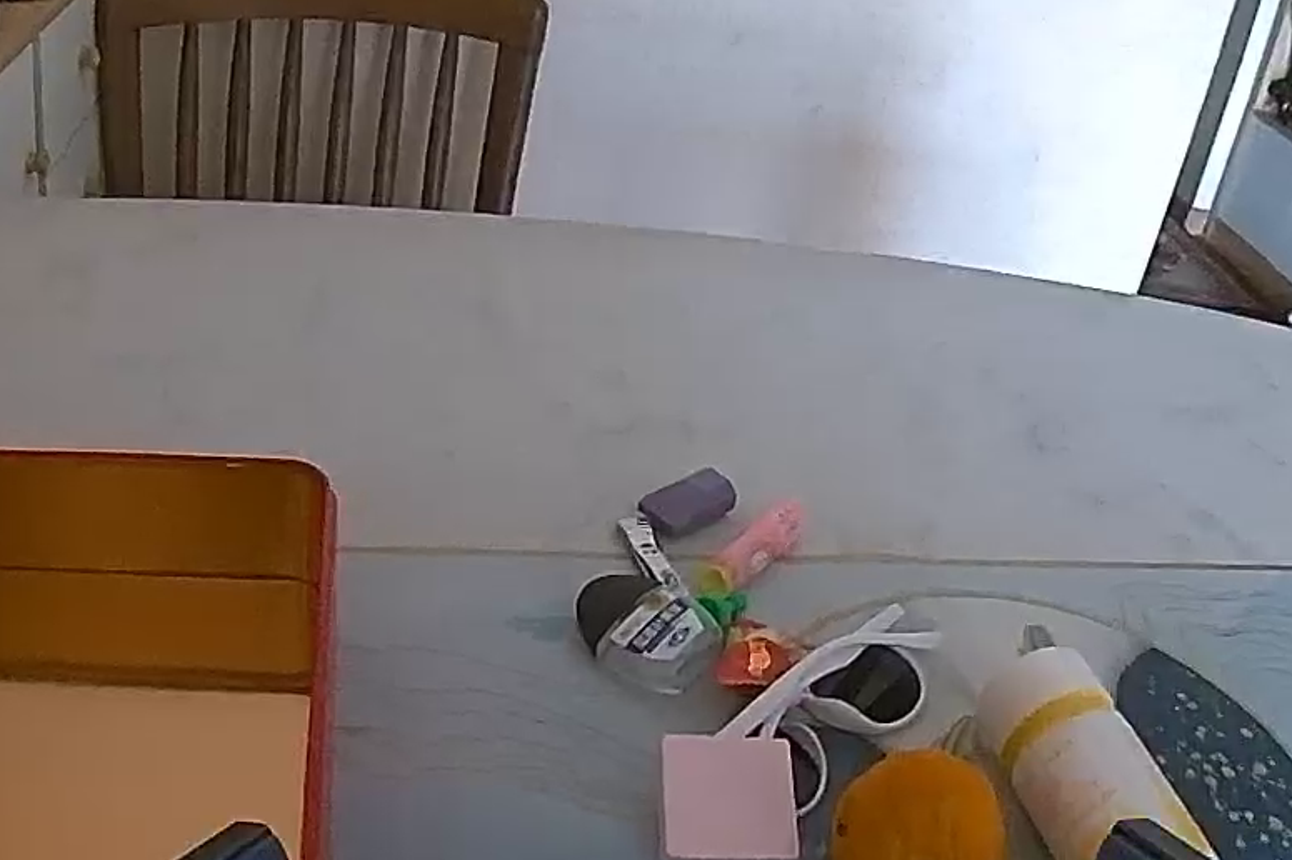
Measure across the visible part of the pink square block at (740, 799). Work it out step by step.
True span ≈ 4.1 cm
Edges: (662, 799), (794, 799)
Span in the image = 794 - 662 = 132 px
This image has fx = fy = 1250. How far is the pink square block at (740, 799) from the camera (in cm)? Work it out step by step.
Depth = focal length * true span / span in the image = 1250 * 4.1 / 132 = 38.8 cm
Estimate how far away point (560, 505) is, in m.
0.508
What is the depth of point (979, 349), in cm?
69.3
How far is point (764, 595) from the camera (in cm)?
48.6
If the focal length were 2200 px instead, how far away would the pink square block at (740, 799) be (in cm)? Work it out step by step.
Depth = focal length * true span / span in the image = 2200 * 4.1 / 132 = 68.3 cm
